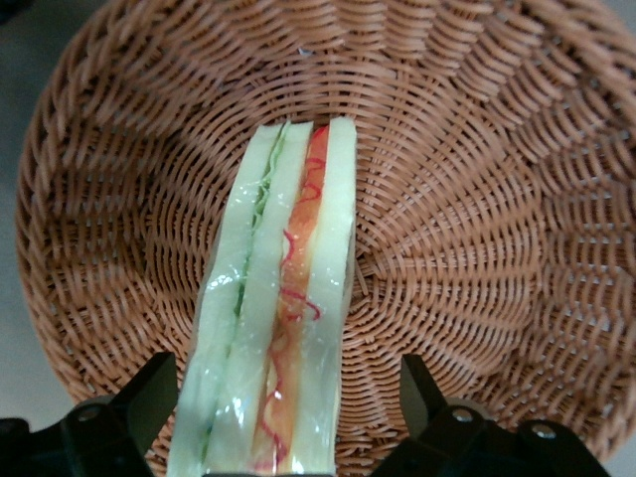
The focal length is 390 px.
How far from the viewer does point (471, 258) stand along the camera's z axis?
0.192 meters

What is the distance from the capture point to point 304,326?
126mm

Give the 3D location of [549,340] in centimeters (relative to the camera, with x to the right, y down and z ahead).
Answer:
(11.7, 5.0, 19.7)

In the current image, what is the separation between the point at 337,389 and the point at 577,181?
135 millimetres

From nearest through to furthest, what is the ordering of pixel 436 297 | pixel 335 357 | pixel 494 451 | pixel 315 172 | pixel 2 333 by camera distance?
1. pixel 494 451
2. pixel 335 357
3. pixel 315 172
4. pixel 436 297
5. pixel 2 333

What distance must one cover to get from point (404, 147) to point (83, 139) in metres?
0.145

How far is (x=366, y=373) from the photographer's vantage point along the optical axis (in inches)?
8.71

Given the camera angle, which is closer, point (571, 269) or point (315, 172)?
point (315, 172)

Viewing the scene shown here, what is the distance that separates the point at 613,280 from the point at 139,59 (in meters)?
0.221

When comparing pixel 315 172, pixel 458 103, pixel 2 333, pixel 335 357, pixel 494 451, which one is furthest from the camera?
pixel 2 333

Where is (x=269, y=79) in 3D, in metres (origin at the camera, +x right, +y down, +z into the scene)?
(-0.024, -0.078, 0.183)

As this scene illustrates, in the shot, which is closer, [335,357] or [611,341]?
[335,357]

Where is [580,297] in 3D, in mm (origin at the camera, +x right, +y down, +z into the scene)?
(123, 25, 181)

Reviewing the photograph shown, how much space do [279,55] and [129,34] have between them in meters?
0.063

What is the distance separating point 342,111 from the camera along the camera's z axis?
18.4 cm

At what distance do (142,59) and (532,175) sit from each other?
180 mm

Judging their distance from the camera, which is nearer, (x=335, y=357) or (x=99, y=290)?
(x=335, y=357)

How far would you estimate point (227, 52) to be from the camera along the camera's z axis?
6.67 inches

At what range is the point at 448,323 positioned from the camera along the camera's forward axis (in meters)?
0.203

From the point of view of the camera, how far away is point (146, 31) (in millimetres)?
149

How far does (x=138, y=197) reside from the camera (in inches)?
8.13

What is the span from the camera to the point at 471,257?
0.630 ft

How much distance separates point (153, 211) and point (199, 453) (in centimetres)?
13.7
